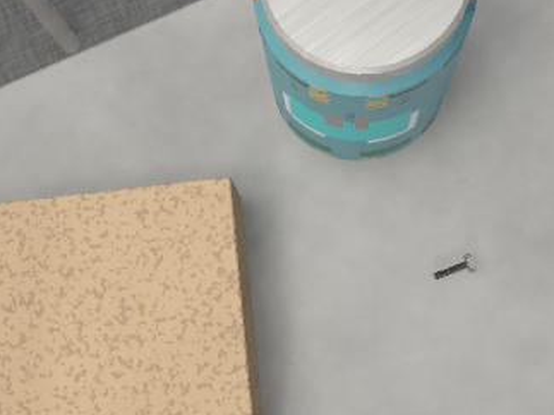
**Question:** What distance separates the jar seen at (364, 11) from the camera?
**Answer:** about 39.4 cm

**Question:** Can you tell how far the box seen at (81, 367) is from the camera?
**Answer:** about 46.4 cm

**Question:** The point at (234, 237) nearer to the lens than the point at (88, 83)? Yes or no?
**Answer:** yes

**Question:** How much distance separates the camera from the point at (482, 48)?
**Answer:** about 54.0 cm

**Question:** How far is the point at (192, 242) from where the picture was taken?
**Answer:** about 47.1 cm

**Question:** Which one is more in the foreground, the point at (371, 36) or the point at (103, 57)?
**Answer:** the point at (371, 36)

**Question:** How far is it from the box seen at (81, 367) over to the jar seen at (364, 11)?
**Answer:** about 20.6 cm

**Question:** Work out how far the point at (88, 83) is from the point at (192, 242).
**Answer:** about 13.2 cm

